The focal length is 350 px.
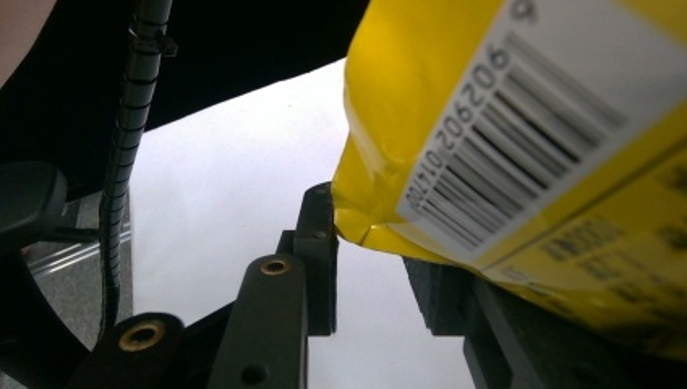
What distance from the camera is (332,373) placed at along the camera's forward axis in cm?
19.6

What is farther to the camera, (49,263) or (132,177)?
(49,263)

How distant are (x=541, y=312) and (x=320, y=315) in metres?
0.046

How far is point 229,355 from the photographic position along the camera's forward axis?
0.052 m

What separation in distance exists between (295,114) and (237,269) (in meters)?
0.176

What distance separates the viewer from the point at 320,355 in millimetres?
203

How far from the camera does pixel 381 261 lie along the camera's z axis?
0.777 feet

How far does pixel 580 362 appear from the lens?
51 mm

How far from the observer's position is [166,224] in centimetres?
29.2

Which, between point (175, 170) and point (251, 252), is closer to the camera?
point (251, 252)

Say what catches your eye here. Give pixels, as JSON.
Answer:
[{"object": "bag", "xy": [520, 146]}]

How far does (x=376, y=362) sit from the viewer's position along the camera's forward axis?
0.643 ft

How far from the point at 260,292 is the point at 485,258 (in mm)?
41

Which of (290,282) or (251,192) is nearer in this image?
(290,282)

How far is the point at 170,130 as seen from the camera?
37.7 centimetres

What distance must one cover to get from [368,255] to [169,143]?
25.1cm

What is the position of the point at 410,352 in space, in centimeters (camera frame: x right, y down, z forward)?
(3.8, 8.9, 19.6)

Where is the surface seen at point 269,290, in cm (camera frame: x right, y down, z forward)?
(-1.4, 1.8, 6.5)
